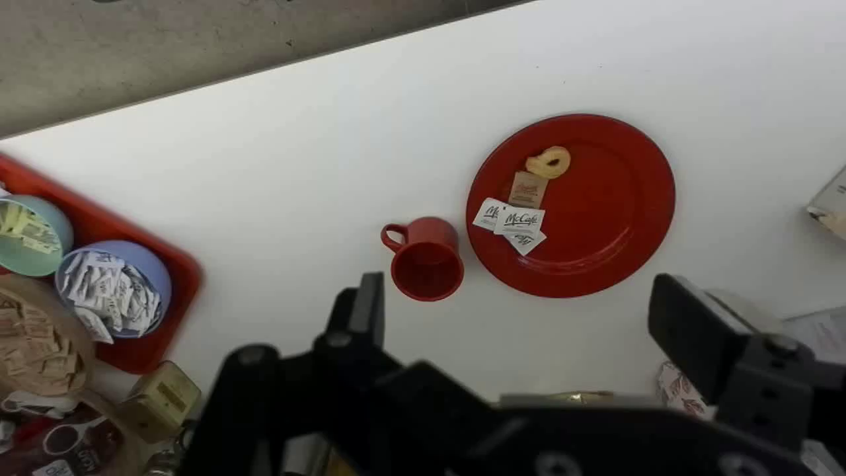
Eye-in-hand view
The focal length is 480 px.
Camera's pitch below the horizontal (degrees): 61
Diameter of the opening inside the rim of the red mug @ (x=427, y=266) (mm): 84
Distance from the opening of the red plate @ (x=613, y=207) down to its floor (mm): 14
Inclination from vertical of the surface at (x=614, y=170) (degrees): 87
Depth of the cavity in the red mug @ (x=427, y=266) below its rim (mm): 74
